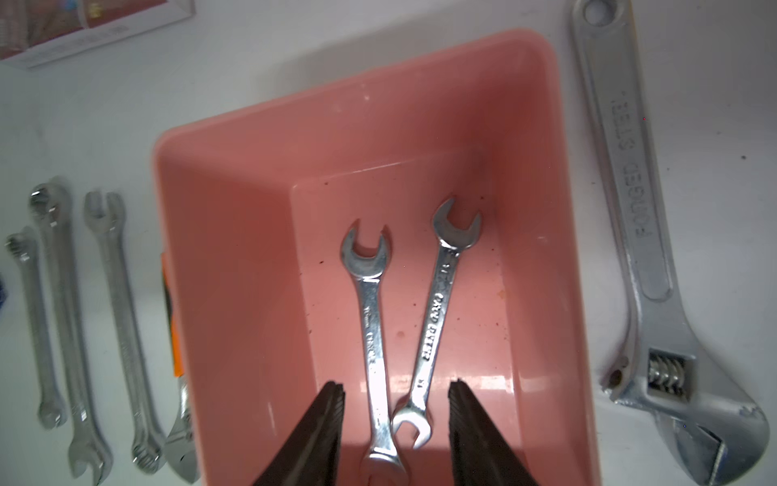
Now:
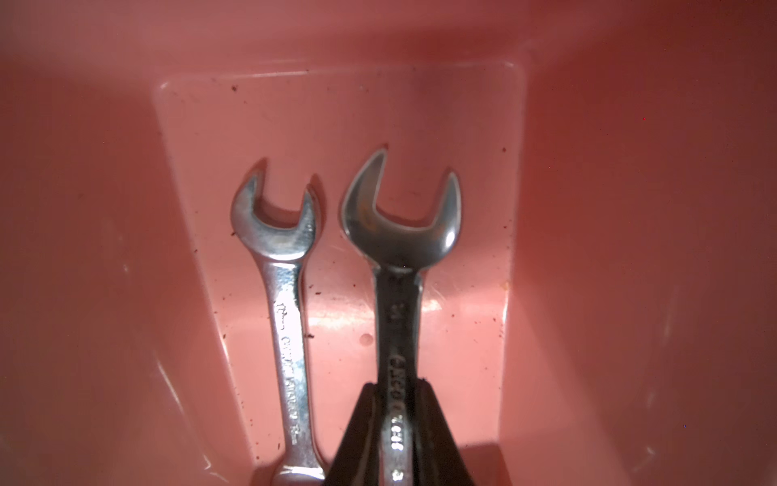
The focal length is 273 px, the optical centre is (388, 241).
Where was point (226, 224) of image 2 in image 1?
[316, 262]
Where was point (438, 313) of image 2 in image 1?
[455, 325]
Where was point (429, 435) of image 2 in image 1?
on the gripper
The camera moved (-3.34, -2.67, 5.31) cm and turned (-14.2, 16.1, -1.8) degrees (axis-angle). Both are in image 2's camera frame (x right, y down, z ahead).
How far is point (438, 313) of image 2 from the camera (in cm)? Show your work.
Same point in image 1: (455, 325)
Lens distortion: small
Corrected for the turn = (455, 325) rotated by (14.2, -16.1, 1.8) degrees = (374, 254)
Shift in x = 374 − 438 = -64 px
Pixels from centre = 374 − 388 = -14 px
Depth = (focal length × move right − pixels from centre × move ahead) ÷ shift = (273 × (-3.34) − (-14) × 5.31) ÷ (-64) = (-911.82 − (-74.34)) ÷ (-64) = -837.48 ÷ (-64) = 13.1 cm
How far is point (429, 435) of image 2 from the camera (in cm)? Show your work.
Same point in image 1: it moves with the camera, so can't triangulate
Depth by eye ≈ 6.9 cm
